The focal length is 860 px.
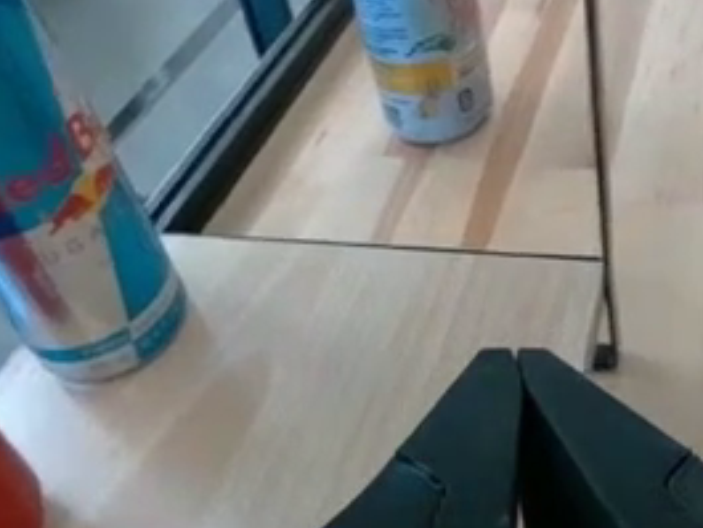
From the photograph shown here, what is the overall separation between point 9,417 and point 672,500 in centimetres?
26.7

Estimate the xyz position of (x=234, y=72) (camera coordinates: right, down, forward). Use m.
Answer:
(-0.328, -0.548, 2.493)

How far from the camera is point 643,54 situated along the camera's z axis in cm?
44.1

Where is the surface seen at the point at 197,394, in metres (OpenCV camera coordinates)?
(-0.048, 0.041, 0.280)

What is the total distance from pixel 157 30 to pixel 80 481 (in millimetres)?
2770

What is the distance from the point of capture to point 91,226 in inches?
10.27

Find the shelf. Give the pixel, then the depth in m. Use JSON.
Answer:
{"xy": [356, 311], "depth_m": 0.289}

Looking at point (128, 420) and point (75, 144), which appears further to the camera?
point (128, 420)

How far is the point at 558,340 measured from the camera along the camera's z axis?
0.843 feet

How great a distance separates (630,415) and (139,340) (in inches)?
8.94

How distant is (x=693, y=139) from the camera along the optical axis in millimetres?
381

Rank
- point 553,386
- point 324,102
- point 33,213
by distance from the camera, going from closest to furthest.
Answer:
point 553,386 < point 33,213 < point 324,102

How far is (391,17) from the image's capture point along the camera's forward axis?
38.4 centimetres

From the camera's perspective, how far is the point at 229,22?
277.6 cm

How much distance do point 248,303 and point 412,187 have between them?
0.429 feet

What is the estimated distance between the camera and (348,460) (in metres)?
0.25

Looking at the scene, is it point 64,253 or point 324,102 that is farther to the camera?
point 324,102

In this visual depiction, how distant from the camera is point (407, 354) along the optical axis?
26.9cm
